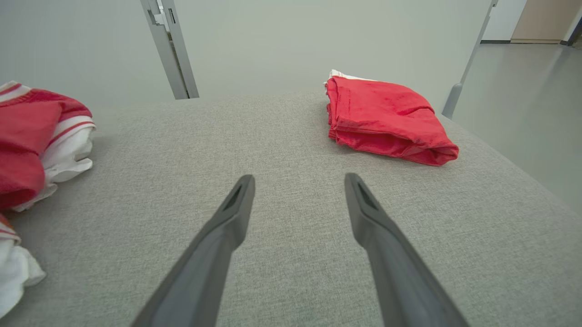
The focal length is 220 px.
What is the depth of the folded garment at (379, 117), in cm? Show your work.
Physical size ~ 13.9 cm
Edge pixels: (327, 106), (446, 133)
Size in pixels = sqrt((446 - 327)**2 + (133 - 106)**2) = 122 px
Depth = focal length * physical size / size in pixels = 220 * 13.9 / 122 = 25.1 cm
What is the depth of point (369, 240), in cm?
7.8
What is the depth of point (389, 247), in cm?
6.9
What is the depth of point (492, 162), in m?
0.27
